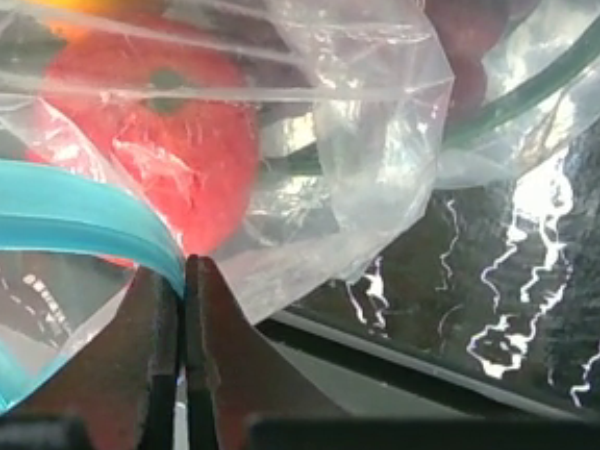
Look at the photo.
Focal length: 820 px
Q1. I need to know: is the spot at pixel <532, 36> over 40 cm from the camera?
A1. No.

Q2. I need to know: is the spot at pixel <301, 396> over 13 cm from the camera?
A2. No.

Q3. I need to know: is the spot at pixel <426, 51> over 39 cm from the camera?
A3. No.

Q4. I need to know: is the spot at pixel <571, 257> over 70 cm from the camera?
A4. No.

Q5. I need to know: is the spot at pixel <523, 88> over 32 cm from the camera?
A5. No.

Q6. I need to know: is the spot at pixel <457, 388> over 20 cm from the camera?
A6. Yes.

